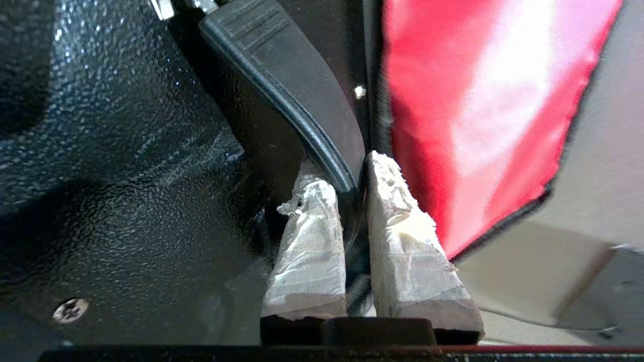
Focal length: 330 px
<question>Tell me the distance between the camera and pixel x=552, y=194. [centimeters]</question>
<answer>30.3 cm</answer>
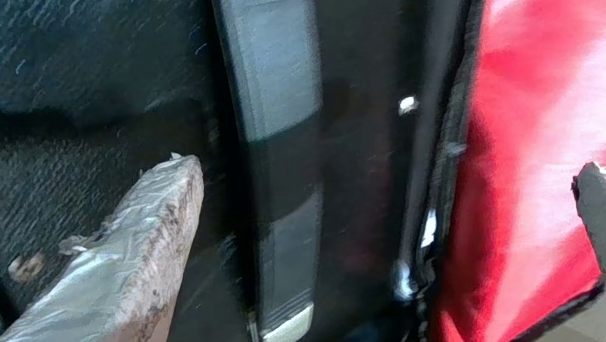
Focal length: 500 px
<question>Tell me the distance between the camera and the handle at x=275, y=144. [centimeters]</question>
<answer>16.6 cm</answer>
